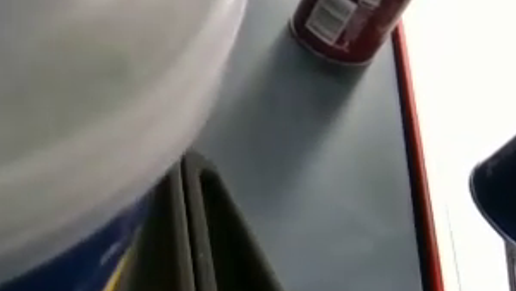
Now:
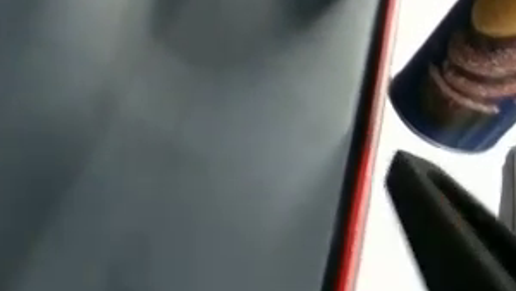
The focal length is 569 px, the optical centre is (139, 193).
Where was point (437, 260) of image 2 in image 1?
on the gripper
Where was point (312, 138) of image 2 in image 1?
[389, 268]
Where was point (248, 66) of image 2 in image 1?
[299, 184]
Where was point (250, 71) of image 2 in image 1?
[302, 191]
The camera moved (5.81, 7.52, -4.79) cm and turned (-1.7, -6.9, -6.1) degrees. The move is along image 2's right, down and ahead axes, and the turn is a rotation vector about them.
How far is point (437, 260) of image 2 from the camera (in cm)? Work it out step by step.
Match in image 1: it moves with the camera, so can't triangulate
Estimated depth ≈ 10.7 cm
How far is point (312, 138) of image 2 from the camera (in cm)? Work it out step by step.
Match in image 1: (389, 268)
Lens distortion: small
With the camera's turn undone = (389, 268) rotated by (1.7, 6.9, 6.1) degrees = (465, 286)
Disparity in x = 465 - 312 = 153 px
Pixels from centre = 465 - 139 = 326 px
Depth = (focal length · move right - pixels from centre · move ahead) / disparity = (569 · 5.81 - 326 · (-4.79)) / 153 = (3305.89 - (-1561.54)) / 153 = 4867.43 / 153 = 31.8 cm
